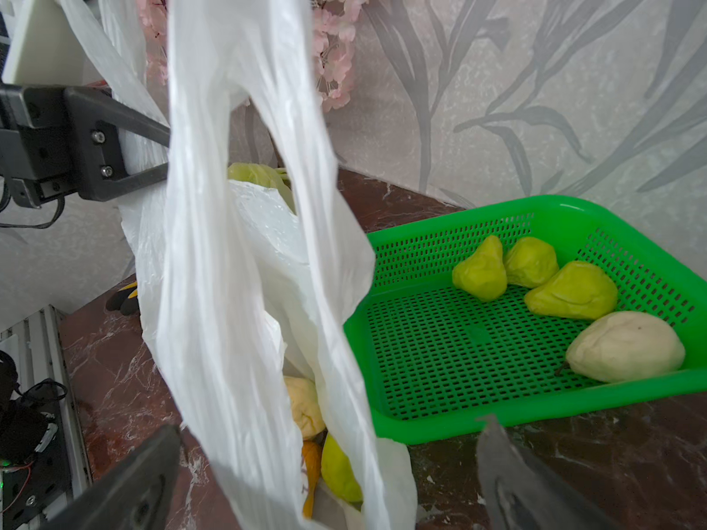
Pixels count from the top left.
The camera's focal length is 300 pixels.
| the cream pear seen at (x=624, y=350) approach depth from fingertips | 174 millimetres. |
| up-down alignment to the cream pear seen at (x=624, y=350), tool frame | Down: 117 millimetres. |
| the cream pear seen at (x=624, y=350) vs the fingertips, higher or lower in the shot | Higher. |
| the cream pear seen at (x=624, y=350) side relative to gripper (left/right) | Right. |
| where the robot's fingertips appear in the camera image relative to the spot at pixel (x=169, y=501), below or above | Above. |
